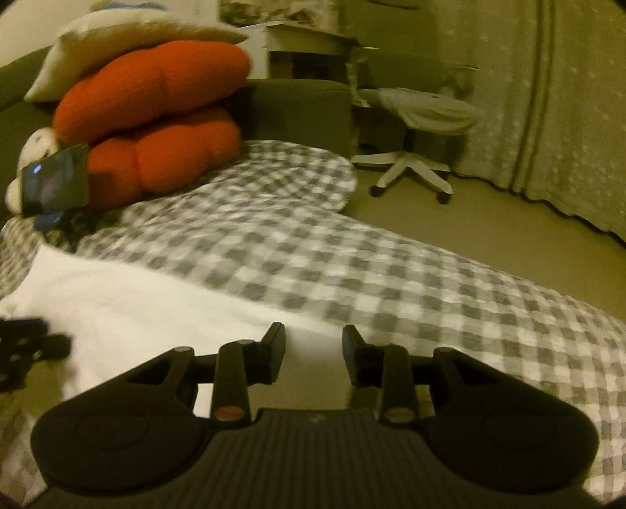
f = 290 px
Relative to the camera, the chair seen at (411, 118) sits at a depth of 96.2 cm.
Between the spot at pixel (450, 397) and the spot at pixel (235, 152), the greater distance from the camera belongs to the spot at pixel (235, 152).
Depth comparison of the spot at pixel (135, 274) and the spot at pixel (423, 272): the farther is the spot at pixel (423, 272).
The camera sees the spot at pixel (116, 66) at a depth of 26.7 cm.
The spot at pixel (235, 152) and the chair seen at (411, 118) are 78.8 cm apart.
From the lens, the spot at pixel (67, 256) is about 22.9 cm away.
The z-distance from the camera to the spot at pixel (490, 206) is 123.3 cm.
distance from the spot at pixel (135, 274) to the spot at pixel (67, 256) is roughly 11.7 cm
